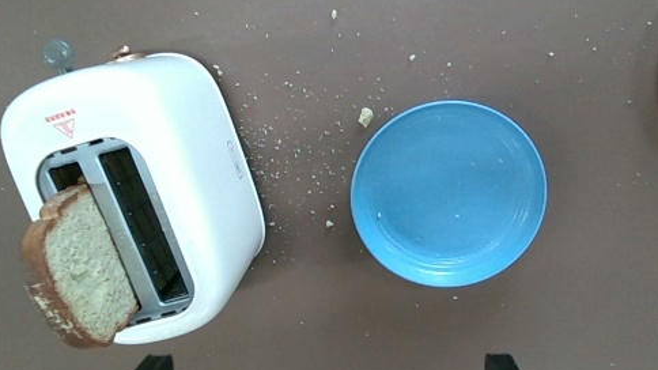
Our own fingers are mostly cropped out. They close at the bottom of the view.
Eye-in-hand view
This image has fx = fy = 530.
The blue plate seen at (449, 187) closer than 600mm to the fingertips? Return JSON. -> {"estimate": true}
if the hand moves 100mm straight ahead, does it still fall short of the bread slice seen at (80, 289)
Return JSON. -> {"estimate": true}
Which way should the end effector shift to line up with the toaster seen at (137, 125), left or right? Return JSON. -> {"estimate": "left"}
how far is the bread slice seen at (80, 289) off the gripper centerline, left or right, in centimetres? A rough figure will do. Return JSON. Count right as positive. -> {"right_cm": -19}
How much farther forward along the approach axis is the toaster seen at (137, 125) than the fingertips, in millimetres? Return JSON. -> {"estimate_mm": 223}
